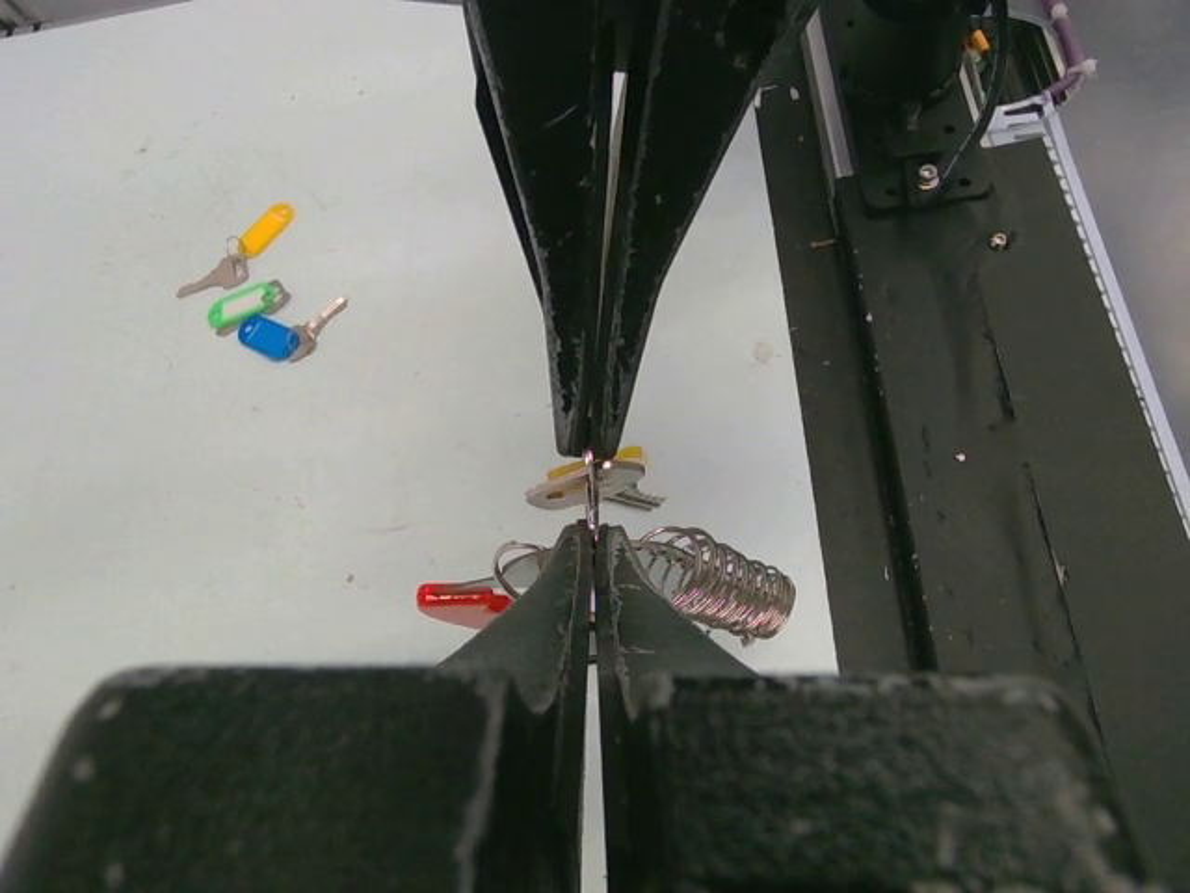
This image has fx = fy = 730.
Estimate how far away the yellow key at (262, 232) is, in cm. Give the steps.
Physical size: about 4.7 cm
Edges: (242, 253), (289, 206)
Apparent size = sqrt((289 - 242)^2 + (253 - 206)^2) = 66 px
Distance = focal length * physical size / apparent size = 730 * 4.7 / 66 = 52.0 cm
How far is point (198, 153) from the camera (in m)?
0.55
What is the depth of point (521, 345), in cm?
43.1
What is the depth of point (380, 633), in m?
0.38
